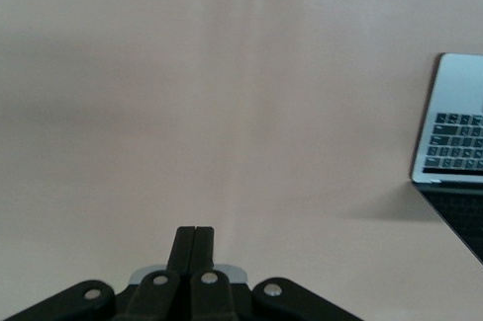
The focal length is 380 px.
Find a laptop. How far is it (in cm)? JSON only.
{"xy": [472, 168], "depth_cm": 60.8}
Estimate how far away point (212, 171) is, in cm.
59.8
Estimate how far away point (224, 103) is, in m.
0.565
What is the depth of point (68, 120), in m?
0.565
